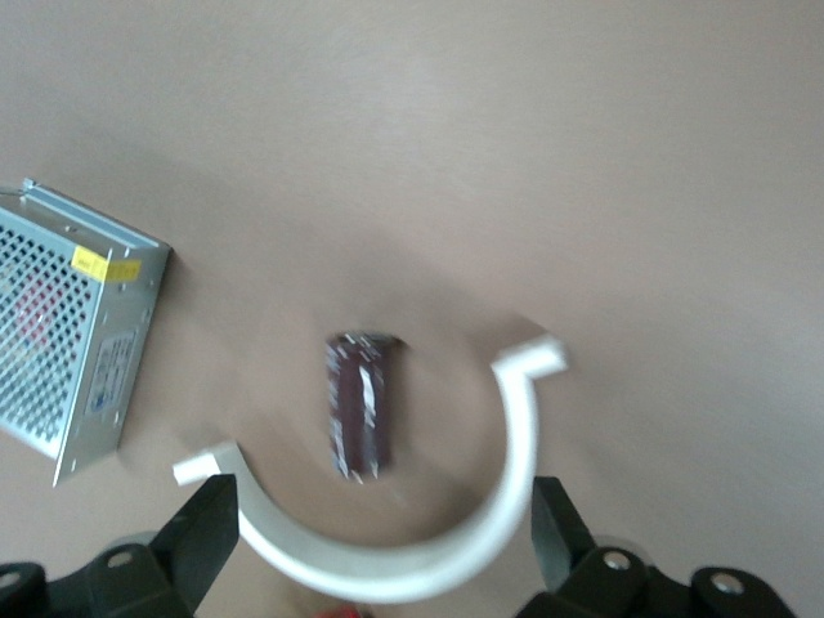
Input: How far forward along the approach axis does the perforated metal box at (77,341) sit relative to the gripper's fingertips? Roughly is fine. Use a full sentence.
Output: In the gripper's forward direction, the gap from the tips to the perforated metal box at (77,341) measures 0.07 metres.
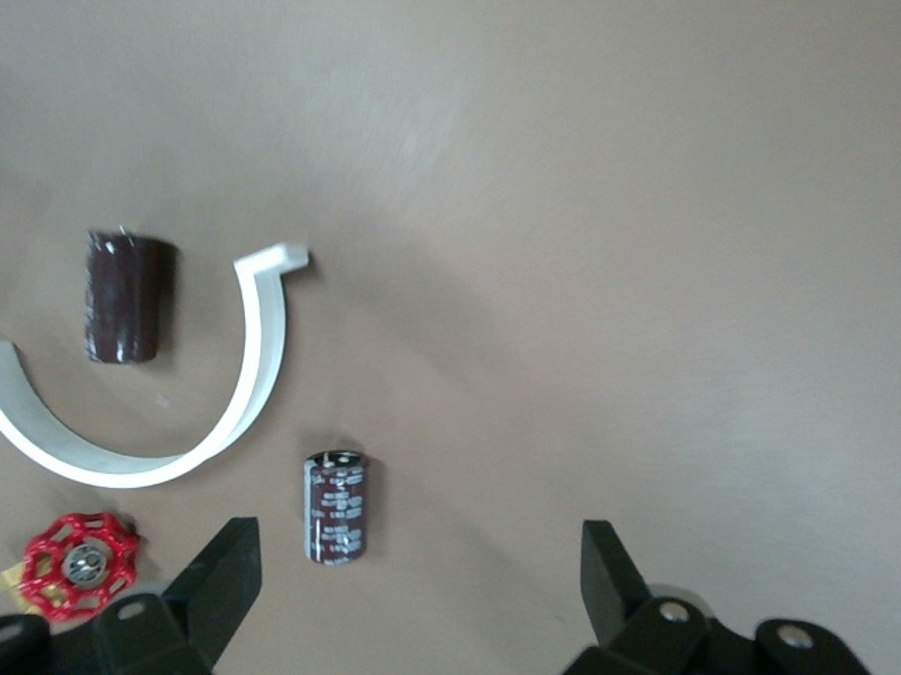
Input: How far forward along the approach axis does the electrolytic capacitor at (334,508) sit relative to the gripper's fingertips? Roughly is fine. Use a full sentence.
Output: In the gripper's forward direction, the gap from the tips to the electrolytic capacitor at (334,508) measures 0.08 metres.
